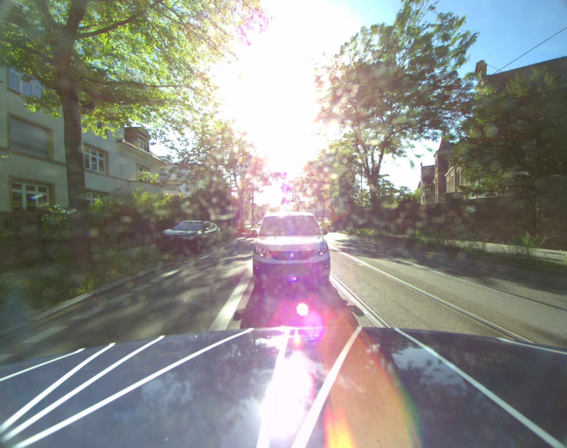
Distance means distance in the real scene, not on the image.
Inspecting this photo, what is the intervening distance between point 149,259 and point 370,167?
13885 mm

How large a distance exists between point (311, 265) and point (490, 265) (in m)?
6.63

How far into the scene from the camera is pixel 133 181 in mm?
19444

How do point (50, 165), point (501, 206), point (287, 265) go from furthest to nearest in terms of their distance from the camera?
point (50, 165) > point (501, 206) > point (287, 265)

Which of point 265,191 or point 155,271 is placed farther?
point 265,191

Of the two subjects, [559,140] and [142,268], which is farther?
[559,140]

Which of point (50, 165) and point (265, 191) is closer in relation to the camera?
point (50, 165)

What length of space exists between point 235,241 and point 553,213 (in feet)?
56.3

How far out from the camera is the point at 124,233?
454 inches

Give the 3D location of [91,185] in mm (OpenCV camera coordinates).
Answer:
(-13569, -2691, 15213)

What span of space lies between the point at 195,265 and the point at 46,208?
37.9 ft

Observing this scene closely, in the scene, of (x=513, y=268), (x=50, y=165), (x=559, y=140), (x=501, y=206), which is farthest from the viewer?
(x=50, y=165)

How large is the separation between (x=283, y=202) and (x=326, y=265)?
2699 inches

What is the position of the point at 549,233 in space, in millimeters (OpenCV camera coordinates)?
(10154, 351, 7768)

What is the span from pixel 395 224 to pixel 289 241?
16819mm

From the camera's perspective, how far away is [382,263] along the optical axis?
7.84 m

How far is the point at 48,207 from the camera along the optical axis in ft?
41.7

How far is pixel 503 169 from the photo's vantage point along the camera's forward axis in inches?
488

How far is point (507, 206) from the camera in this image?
9.26 metres

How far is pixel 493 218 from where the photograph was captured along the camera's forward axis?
994cm

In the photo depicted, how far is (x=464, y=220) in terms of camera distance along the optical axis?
11.5 meters

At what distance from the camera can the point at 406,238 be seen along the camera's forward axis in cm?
1129

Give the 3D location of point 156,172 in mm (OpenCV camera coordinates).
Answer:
(-13736, -5599, 23123)
